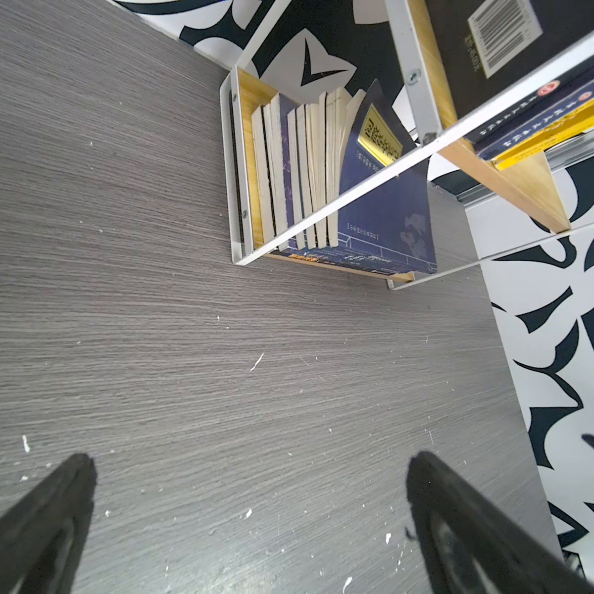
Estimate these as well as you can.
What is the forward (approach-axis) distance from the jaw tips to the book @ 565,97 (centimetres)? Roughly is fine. 12 centimetres ahead.
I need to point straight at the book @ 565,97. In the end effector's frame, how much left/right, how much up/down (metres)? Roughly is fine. You'd move 0.16 metres to the right and 0.09 metres up.
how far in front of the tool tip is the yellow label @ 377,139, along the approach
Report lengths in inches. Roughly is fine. 11 inches.
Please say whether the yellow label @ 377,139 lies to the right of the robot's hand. Yes
